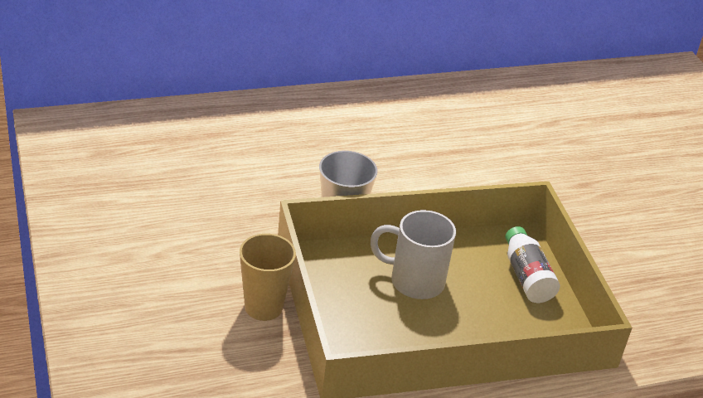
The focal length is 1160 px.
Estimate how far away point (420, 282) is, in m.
1.56
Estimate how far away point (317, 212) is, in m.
1.62
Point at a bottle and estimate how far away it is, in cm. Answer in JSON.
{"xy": [531, 266], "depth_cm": 159.0}
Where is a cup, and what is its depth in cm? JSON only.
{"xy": [265, 283], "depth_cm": 147.2}
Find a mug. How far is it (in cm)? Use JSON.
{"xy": [416, 259], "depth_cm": 154.1}
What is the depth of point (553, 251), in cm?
168.3
